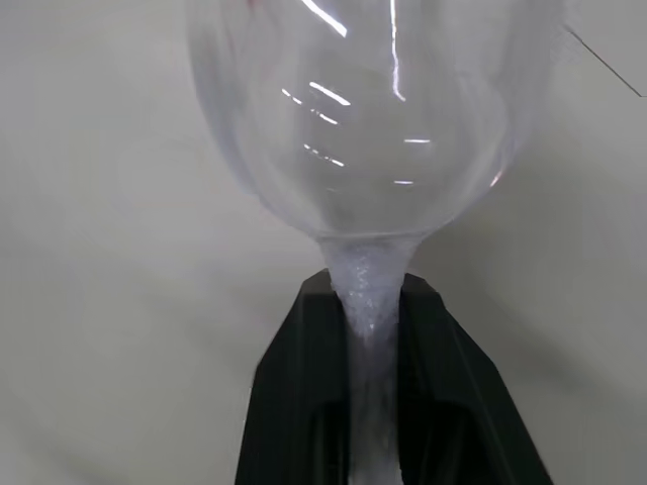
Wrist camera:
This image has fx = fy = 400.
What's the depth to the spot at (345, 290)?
About 7.2 centimeters.
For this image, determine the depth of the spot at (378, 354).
About 7.0 centimeters.
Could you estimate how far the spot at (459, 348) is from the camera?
About 6.4 centimeters.
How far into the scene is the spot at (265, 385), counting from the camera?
About 6.0 centimeters.
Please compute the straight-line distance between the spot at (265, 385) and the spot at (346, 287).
About 2.2 centimeters.
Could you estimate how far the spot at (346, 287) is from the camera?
About 7.2 centimeters.
